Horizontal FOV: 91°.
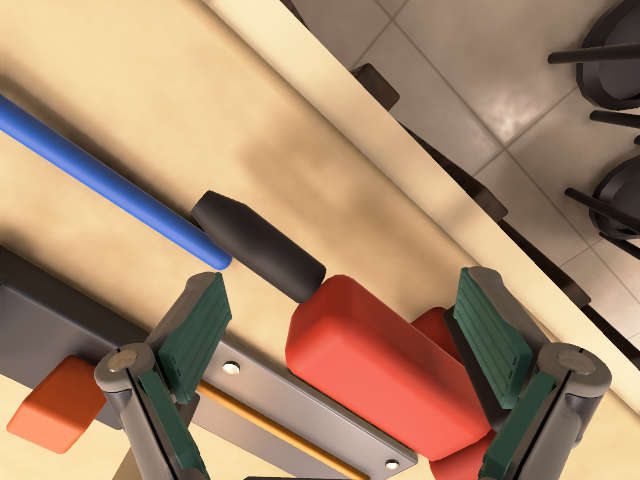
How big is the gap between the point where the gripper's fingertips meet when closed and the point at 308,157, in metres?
0.116

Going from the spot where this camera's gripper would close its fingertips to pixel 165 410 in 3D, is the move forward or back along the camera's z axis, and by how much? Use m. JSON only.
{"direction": "back", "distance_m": 0.057}

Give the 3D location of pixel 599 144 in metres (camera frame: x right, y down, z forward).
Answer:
(1.004, -0.343, 1.136)

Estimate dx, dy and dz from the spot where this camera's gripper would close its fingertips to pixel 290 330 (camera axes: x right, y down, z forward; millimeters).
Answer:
(-24, 28, 41)

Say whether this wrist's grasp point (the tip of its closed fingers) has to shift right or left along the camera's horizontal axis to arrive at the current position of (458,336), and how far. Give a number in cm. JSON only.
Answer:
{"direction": "right", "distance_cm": 6.2}

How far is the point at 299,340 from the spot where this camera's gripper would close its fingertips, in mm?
41

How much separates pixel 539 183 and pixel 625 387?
1105mm

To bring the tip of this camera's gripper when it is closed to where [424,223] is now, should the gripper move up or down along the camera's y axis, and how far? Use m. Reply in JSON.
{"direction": "up", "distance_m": 0.035}

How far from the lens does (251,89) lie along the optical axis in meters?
0.200

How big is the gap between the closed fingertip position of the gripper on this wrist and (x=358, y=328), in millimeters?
26

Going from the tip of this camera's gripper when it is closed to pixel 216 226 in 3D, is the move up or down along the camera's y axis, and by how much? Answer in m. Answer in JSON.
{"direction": "up", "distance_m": 0.029}

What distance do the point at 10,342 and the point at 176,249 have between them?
6.83 inches

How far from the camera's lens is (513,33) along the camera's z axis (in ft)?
3.280

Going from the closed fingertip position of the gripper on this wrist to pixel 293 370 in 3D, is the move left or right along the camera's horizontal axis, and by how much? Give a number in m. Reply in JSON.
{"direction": "left", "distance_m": 0.021}

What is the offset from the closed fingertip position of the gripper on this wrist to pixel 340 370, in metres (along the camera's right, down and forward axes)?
(0.002, 0.042, 0.021)

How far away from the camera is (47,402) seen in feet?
0.793

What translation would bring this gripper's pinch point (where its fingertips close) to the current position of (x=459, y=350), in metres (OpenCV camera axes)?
(0.060, 0.031, 0.020)

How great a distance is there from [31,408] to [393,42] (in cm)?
119.3

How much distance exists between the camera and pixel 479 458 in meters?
0.171

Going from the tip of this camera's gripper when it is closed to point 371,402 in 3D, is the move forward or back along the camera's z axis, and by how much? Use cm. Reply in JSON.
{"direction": "forward", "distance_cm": 3.0}
